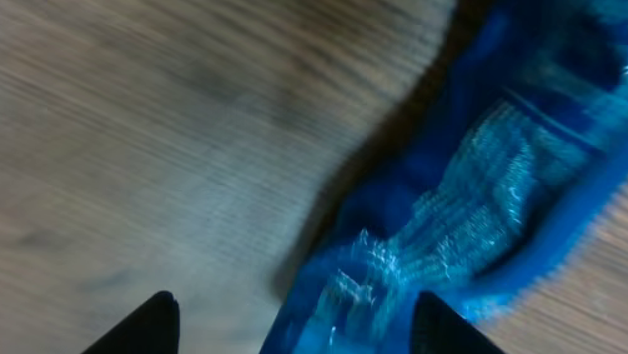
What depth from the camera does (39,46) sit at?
129 mm

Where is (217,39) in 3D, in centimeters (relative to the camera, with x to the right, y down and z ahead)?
(-3.0, -4.2, 12.3)

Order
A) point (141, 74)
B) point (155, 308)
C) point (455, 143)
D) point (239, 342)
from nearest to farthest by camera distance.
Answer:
point (155, 308) < point (455, 143) < point (141, 74) < point (239, 342)

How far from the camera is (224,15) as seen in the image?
4.70 inches

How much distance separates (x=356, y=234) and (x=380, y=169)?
0.073 ft

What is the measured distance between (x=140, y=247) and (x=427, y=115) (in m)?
0.12

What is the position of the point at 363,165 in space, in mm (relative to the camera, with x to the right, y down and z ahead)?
(16, -4, 135)

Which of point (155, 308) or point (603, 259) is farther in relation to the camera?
point (603, 259)

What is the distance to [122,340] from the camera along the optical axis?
2.71 inches

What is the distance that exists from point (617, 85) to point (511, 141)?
0.081 ft

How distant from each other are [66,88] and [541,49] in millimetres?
143

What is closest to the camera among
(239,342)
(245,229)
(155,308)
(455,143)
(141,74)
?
(155,308)

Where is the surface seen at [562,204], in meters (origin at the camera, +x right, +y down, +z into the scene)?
(0.065, 0.007, 0.110)

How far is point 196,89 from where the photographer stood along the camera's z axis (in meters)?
0.13

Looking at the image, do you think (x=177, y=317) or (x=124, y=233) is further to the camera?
(x=124, y=233)

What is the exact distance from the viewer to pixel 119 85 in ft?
0.43

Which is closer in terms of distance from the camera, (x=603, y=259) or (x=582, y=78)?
(x=582, y=78)

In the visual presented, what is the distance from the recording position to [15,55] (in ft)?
0.43

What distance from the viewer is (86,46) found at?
128 mm

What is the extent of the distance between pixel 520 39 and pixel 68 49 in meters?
0.13

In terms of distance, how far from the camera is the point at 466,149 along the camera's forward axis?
0.10 meters

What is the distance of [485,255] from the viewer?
0.385 ft

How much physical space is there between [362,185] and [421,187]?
2.1cm
